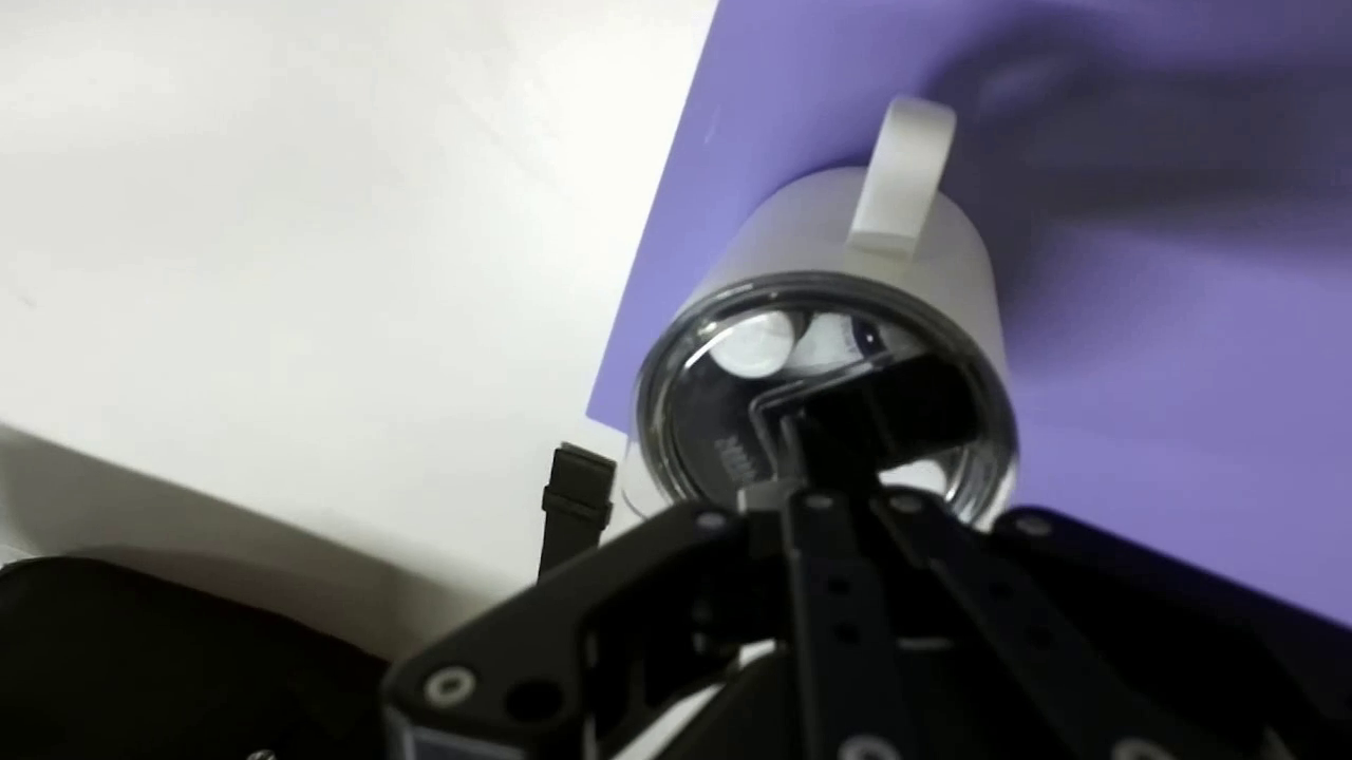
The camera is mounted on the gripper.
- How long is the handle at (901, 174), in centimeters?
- I'd put the handle at (901, 174) at 3.4 cm.
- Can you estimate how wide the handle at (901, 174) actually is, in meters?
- Around 0.015 m across.
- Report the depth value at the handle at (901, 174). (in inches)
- Roughly 6.3 in.
